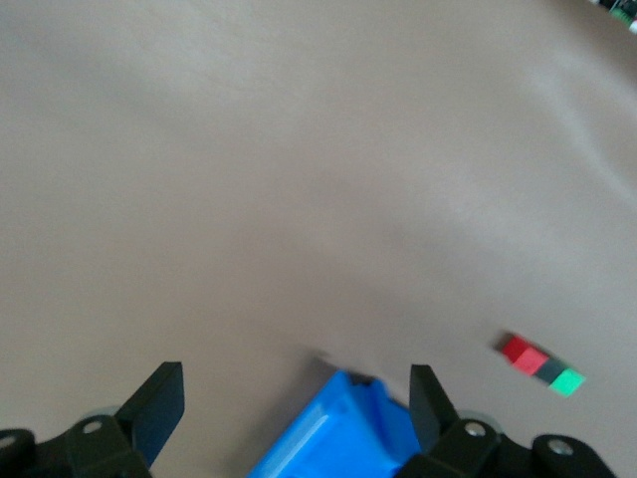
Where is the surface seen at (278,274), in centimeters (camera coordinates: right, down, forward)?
(-5.7, 4.1, 50.5)

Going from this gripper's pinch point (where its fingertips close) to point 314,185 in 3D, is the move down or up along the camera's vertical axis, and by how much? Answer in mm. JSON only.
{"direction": "up", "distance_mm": 133}

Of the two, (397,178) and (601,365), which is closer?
(397,178)

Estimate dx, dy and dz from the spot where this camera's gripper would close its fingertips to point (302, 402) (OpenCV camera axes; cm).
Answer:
(-1.8, 17.0, 39.5)

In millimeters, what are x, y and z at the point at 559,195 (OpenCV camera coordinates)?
(290, -58, 466)

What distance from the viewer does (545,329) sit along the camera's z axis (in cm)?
51.2

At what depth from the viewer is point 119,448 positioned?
92 millimetres

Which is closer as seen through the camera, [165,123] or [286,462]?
[165,123]

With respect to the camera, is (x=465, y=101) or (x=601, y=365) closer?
(x=465, y=101)

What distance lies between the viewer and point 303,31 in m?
0.418

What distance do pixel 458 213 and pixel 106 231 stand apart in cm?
44.5

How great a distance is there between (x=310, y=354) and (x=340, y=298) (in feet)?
0.309

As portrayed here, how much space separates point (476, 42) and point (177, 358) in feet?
1.785

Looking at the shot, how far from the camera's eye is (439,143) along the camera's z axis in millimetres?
457

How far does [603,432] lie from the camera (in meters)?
0.555

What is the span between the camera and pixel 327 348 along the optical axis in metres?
0.534

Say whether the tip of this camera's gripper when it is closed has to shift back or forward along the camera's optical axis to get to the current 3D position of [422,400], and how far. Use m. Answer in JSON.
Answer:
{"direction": "back", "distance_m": 0.032}

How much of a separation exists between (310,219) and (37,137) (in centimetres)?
33.9

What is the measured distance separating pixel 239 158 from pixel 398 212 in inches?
8.11

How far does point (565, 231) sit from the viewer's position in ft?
1.576

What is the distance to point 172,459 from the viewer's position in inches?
23.40

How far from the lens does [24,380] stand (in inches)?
21.85

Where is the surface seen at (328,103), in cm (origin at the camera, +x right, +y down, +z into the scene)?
(0.9, -16.2, 44.4)

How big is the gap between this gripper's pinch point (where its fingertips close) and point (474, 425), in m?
0.079

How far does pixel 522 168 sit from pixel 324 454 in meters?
0.493
